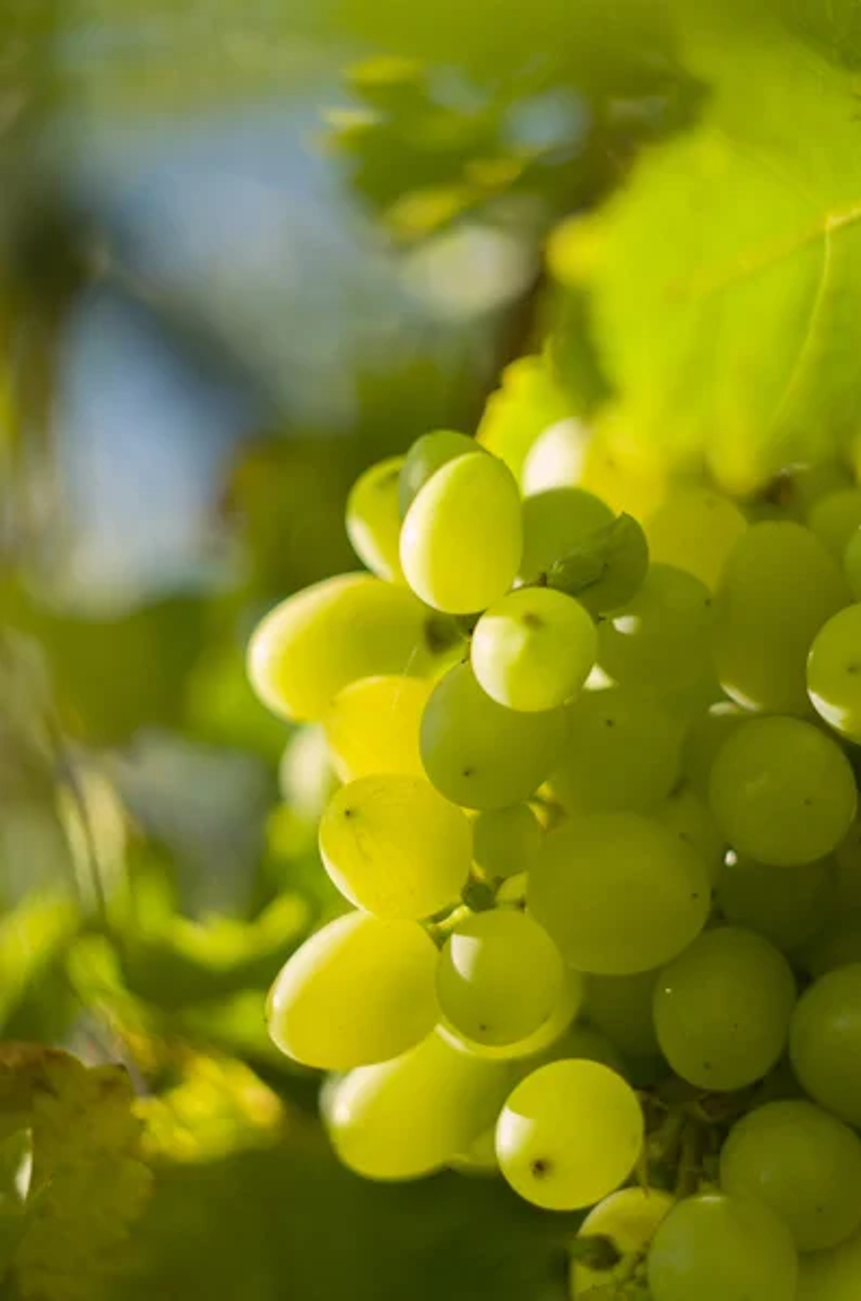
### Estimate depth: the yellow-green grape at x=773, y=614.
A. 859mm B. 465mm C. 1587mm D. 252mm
D

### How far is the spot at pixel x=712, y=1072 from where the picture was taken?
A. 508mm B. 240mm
B

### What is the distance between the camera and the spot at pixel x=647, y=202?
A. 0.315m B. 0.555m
A

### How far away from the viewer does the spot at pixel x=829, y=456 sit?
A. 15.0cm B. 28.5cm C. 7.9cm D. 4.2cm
B

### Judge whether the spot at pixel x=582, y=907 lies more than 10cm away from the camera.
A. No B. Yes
B

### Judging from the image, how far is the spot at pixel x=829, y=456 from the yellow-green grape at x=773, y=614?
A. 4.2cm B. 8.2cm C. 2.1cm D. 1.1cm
A

